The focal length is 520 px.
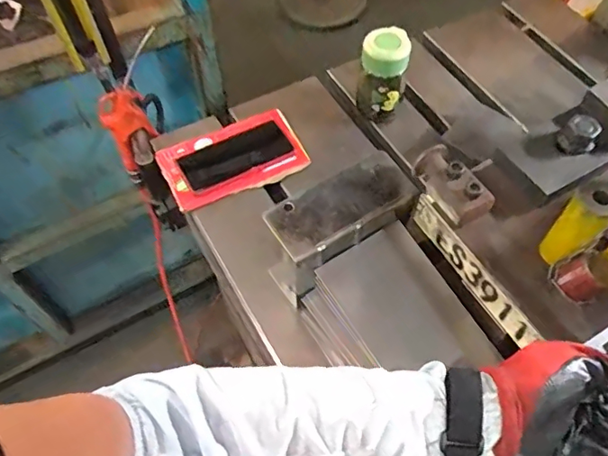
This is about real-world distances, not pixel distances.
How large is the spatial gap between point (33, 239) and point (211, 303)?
0.655m

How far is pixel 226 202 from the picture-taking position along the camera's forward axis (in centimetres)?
74.8

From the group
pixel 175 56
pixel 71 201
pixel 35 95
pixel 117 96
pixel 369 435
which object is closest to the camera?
pixel 369 435

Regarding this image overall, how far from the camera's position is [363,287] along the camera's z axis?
1.966ft

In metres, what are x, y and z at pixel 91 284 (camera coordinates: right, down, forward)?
(-0.568, 0.153, 1.415)

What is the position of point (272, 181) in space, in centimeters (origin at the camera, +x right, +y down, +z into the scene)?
(-4.5, -6.6, 76.2)

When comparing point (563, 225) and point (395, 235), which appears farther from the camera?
point (395, 235)

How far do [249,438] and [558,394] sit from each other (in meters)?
0.206

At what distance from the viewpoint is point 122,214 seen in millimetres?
1252

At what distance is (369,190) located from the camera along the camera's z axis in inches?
22.51

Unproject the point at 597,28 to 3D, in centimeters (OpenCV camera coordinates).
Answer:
(55.4, -37.5, 97.8)

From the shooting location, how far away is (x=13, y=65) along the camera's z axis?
0.895 metres

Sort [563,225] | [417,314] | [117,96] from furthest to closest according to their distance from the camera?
[117,96]
[417,314]
[563,225]

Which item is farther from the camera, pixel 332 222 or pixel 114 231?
pixel 114 231

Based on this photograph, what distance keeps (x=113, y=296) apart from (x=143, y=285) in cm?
9.3

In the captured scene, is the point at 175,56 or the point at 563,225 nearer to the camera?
the point at 563,225

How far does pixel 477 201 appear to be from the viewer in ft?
1.742

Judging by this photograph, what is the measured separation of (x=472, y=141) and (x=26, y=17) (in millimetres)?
1599

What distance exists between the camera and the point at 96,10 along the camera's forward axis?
0.828 metres

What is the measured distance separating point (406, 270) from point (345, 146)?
0.303 m

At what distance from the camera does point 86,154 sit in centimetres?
112.4

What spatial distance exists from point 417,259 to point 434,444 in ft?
0.984

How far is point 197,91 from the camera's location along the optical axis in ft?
3.761
